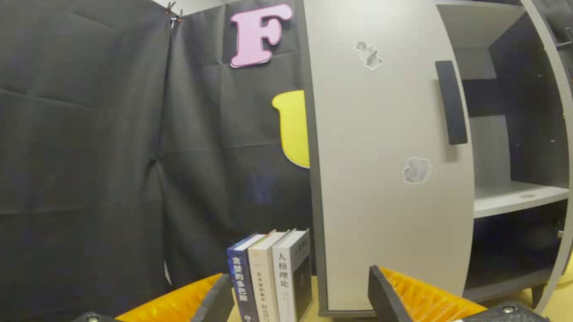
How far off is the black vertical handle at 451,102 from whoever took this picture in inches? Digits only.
14.5
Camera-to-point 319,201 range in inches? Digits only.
18.3
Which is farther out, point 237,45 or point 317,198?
point 237,45
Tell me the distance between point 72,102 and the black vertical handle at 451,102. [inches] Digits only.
44.0
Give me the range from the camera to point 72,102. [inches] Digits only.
28.2
